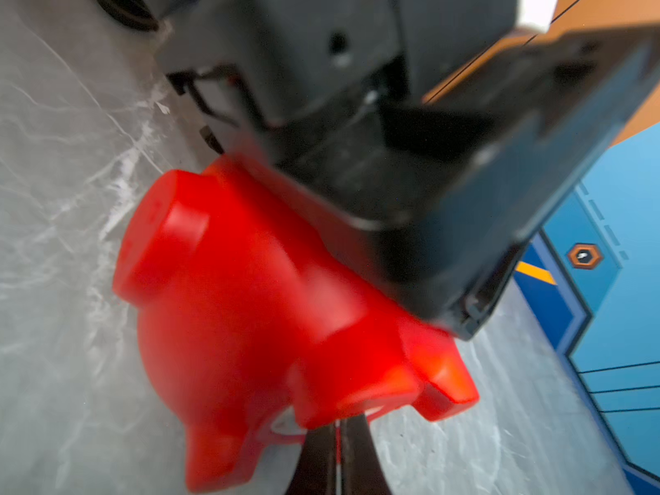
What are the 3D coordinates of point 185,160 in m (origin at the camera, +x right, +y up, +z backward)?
(-0.084, 0.047, -0.163)

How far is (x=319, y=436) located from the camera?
0.071 m

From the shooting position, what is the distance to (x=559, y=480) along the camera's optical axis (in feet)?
1.018

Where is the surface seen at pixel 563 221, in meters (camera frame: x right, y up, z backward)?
(0.407, 0.042, -0.469)

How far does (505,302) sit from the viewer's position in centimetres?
42.6

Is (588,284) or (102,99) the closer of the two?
(102,99)

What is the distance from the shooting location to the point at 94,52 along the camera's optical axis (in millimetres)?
154

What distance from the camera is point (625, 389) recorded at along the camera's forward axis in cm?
47.6

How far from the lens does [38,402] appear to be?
0.095m

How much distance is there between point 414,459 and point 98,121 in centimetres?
26.0

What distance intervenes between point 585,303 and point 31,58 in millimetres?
708

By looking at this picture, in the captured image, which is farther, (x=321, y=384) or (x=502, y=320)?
(x=502, y=320)

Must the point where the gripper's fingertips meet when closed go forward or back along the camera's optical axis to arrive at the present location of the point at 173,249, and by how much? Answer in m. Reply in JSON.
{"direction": "back", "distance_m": 0.030}

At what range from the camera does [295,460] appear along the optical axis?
0.138 m

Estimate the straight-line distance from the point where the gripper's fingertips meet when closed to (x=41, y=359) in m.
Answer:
0.103

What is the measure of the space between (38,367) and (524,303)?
1.972ft

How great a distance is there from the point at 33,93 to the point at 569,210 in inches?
25.05

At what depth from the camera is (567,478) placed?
0.325m

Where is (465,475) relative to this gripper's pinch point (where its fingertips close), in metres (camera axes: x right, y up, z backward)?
(0.100, -0.113, -0.116)

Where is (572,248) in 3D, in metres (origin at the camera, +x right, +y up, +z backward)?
(0.422, -0.002, -0.469)

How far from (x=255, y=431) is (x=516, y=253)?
0.278ft

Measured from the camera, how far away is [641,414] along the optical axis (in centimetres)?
47.0

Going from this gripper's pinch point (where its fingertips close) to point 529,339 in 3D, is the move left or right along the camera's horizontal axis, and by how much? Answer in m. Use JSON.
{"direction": "right", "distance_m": 0.310}

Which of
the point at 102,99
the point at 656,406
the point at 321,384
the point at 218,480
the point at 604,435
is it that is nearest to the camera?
the point at 321,384

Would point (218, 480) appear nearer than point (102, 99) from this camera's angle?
Yes

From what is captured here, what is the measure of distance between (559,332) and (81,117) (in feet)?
2.294

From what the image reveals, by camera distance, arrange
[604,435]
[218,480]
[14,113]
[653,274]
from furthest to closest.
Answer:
[604,435] > [653,274] > [14,113] > [218,480]
